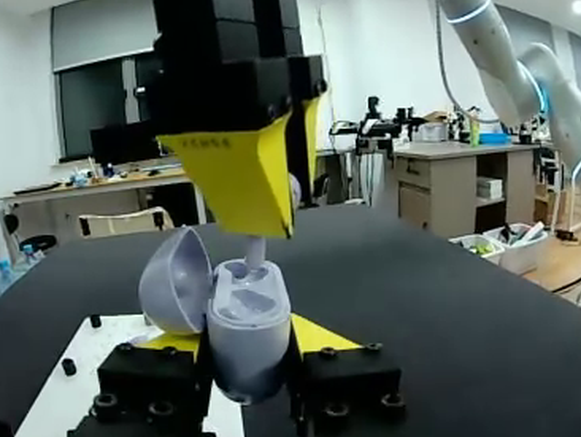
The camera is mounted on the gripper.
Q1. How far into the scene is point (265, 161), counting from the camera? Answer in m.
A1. 0.068

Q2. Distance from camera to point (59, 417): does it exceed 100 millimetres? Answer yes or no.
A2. yes

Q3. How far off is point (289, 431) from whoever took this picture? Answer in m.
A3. 0.182

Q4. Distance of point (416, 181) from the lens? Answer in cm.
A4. 185.4

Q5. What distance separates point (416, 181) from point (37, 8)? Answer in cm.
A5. 354.3

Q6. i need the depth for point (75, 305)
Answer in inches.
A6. 13.2

